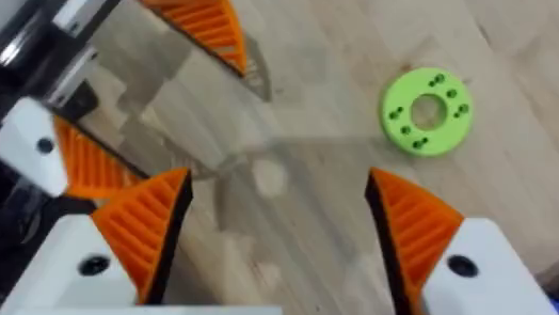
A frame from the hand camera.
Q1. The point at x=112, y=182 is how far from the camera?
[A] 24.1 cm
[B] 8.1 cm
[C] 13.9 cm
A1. [A]

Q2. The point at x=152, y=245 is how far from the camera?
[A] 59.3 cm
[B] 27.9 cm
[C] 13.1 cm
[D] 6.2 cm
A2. [C]

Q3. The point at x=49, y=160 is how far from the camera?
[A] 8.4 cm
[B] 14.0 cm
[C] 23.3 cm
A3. [C]

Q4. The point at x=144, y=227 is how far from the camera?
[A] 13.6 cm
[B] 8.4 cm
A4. [A]

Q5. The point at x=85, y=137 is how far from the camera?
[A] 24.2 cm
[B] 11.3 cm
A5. [A]

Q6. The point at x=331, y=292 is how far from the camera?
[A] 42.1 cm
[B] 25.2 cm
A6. [A]

